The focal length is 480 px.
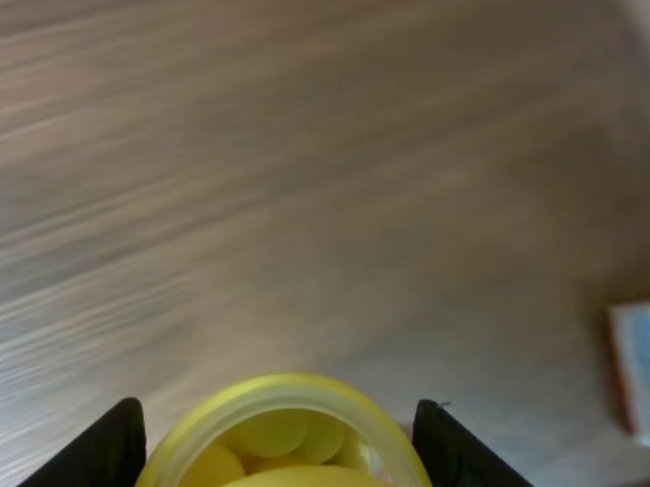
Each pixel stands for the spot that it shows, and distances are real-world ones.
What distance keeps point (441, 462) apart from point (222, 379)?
5.87 inches

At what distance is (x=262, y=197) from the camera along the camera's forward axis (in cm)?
23.0

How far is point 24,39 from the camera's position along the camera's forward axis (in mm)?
213

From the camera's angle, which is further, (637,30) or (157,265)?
(637,30)

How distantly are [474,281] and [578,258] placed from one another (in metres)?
0.065

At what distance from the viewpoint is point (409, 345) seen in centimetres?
23.7

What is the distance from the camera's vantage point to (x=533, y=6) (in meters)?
0.298

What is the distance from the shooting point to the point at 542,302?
261 millimetres

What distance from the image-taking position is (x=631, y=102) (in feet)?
0.996

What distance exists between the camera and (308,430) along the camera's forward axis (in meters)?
0.081

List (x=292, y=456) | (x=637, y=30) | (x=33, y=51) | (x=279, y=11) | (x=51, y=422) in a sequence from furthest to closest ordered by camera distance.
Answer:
(x=637, y=30) > (x=279, y=11) > (x=33, y=51) > (x=51, y=422) > (x=292, y=456)

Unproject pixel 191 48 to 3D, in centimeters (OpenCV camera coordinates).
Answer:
(-6.7, -9.7, 23.4)

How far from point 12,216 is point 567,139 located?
0.957ft

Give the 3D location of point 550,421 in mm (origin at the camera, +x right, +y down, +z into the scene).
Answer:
(113, 90, 250)

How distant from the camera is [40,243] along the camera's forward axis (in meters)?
0.199

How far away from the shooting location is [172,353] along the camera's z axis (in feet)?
0.677

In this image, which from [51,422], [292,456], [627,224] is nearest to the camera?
[292,456]

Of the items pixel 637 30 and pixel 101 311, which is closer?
pixel 101 311

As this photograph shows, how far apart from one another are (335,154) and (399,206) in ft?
0.137

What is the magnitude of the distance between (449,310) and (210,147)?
5.61 inches

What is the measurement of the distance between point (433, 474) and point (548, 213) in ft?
0.733

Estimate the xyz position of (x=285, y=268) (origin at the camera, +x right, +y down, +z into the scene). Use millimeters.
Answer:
(-19, 12, 228)

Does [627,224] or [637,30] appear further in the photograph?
[637,30]
